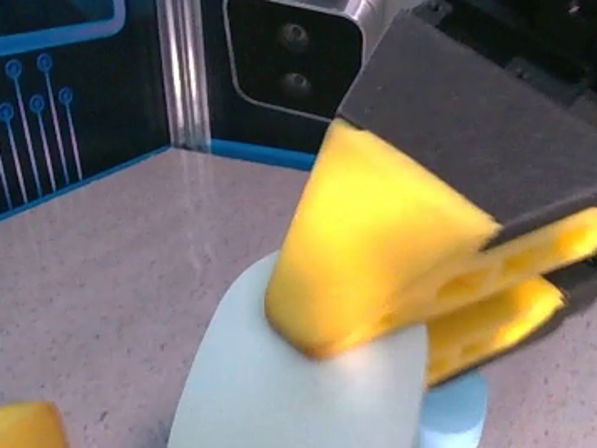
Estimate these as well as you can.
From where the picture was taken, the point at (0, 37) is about 0.632m away.
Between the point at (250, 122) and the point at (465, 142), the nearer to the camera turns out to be the point at (465, 142).
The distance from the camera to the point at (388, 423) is 0.108m.
